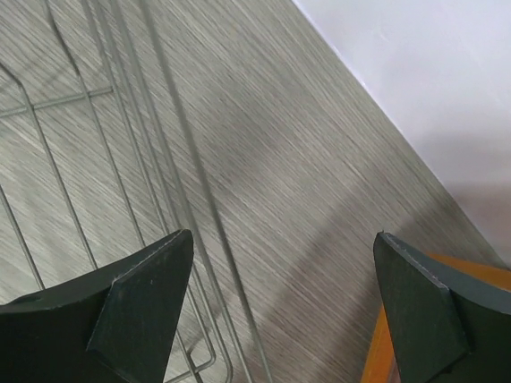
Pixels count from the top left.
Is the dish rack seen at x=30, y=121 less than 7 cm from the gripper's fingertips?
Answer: No
